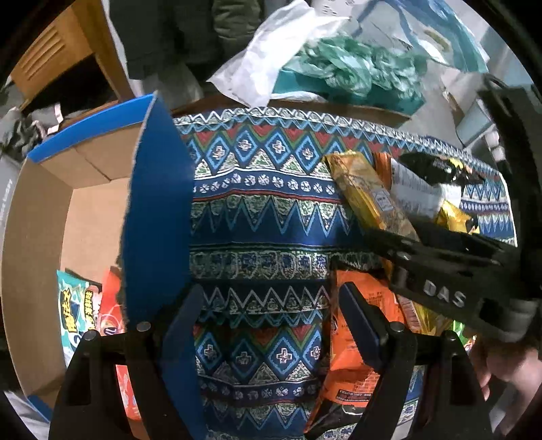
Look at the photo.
Find the distance between the white plastic bag at 271,57 and the orange pack at 345,350. Use millimeters.
405
How far is it from point 202,103 over to point 203,54? Use millimeters.
294
Which lies at a shorter distance from the camera: the orange pack at 345,350 or point 255,284?
orange pack at 345,350
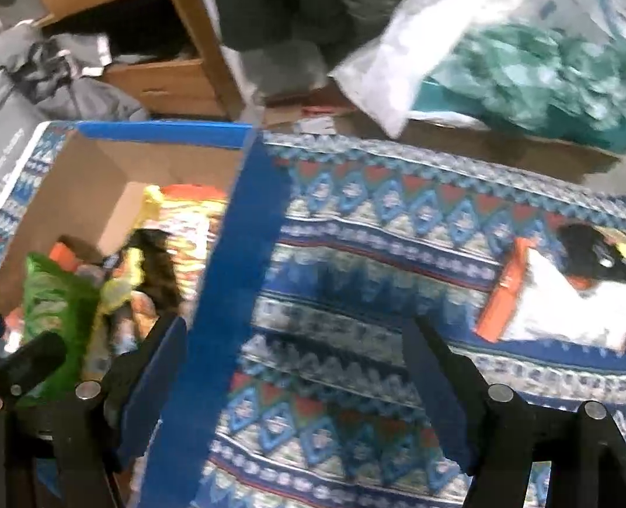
Find the distance between the patterned tablecloth at 367,212 and point 135,173. Use millimeters.
268
How far is it from the orange-and-white packet at 560,305 over to point 89,191? Use millimeters.
468
Which lies at a shorter distance from the camera: point 292,487 or the patterned tablecloth at 367,212?
point 292,487
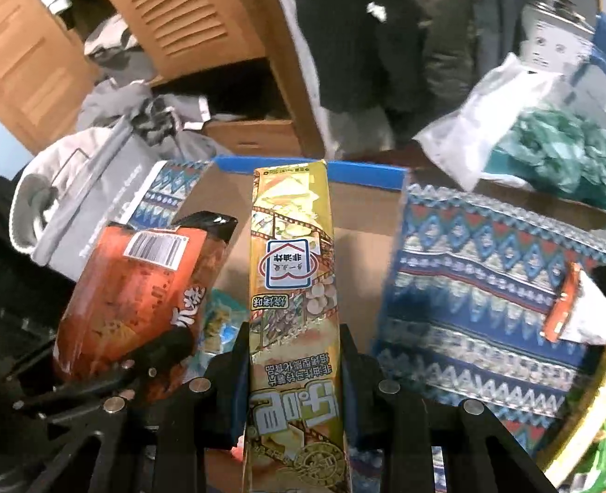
Find the distance between point 364,42 and the long gold snack pack at 294,303. Use millimeters.
486
How far is it from the blue-ish packet at 222,317 over to the patterned cloth at 491,285? Use millimeters.
301
Which lies at a shorter distance from the camera: the blue-ish packet at 222,317 or point 380,398?
point 380,398
